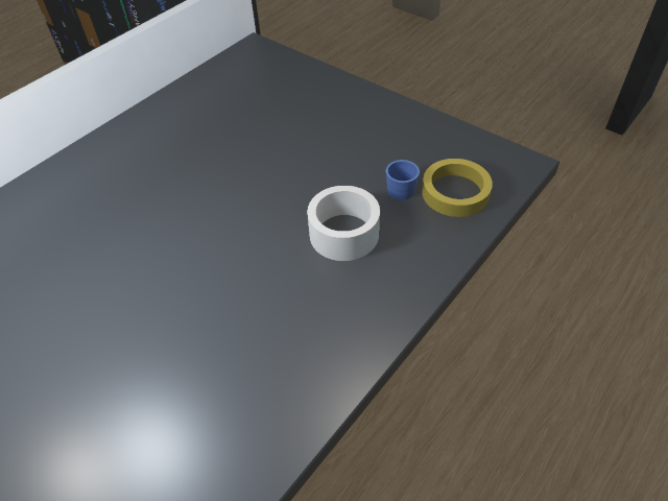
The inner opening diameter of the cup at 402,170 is 42 mm.
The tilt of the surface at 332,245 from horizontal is 90°.
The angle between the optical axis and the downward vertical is 40°.
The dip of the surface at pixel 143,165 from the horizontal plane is 0°.
